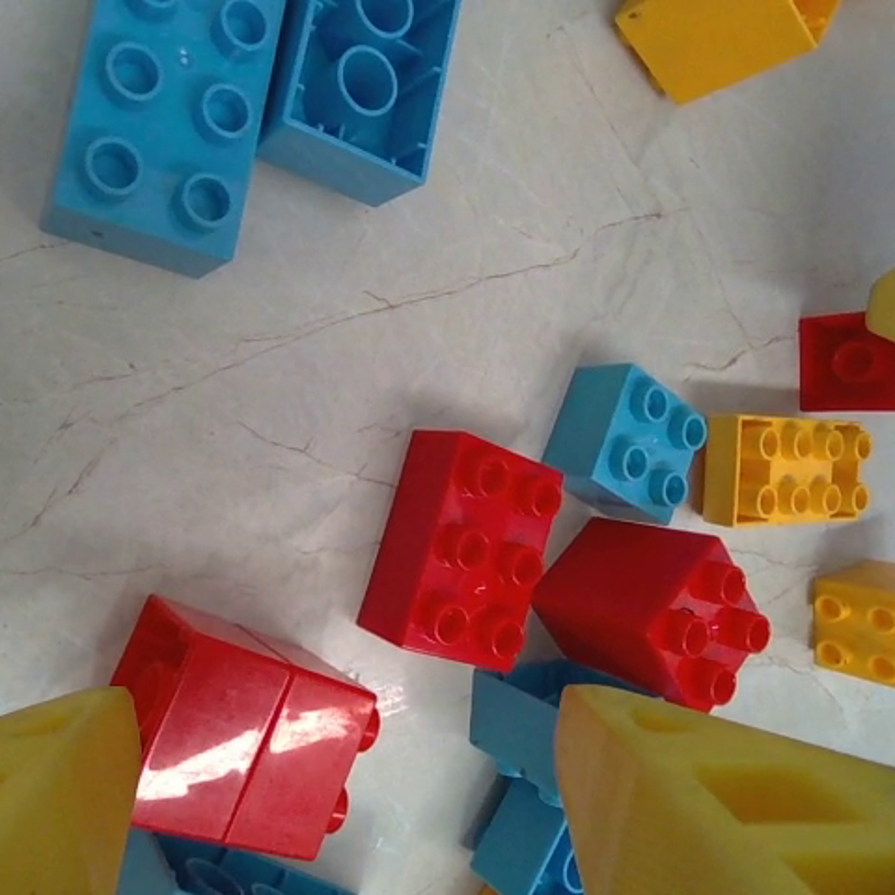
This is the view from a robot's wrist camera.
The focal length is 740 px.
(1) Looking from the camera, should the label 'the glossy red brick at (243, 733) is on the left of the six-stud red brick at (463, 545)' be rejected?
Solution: no
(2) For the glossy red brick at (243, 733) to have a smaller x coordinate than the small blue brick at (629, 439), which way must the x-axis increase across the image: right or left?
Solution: right
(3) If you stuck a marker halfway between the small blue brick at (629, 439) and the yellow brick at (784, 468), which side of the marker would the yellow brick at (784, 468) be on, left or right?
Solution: right
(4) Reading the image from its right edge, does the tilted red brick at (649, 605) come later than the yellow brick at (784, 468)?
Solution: yes
